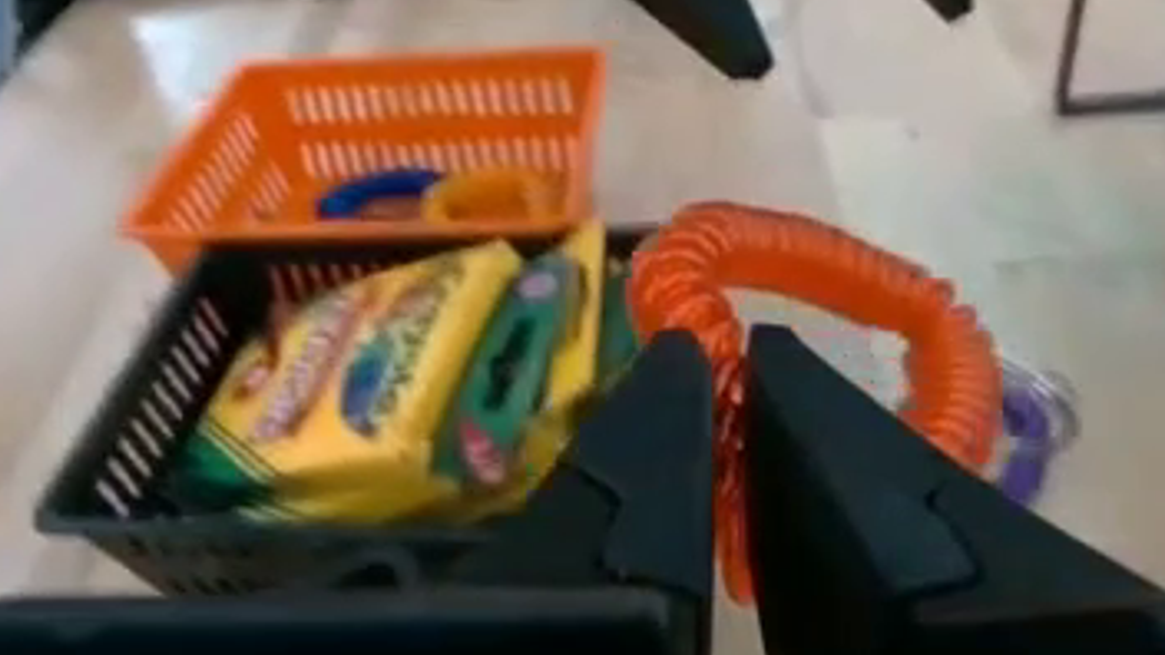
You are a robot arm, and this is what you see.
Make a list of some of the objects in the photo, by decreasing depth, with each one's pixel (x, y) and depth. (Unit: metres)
1. orange plastic basket: [276, 133], 0.436 m
2. blue ring: [355, 196], 0.430 m
3. yellow ring: [498, 193], 0.418 m
4. black plastic basket: [107, 491], 0.279 m
5. yellow crayon pack: [339, 421], 0.270 m
6. yellow crayon pack: [531, 375], 0.265 m

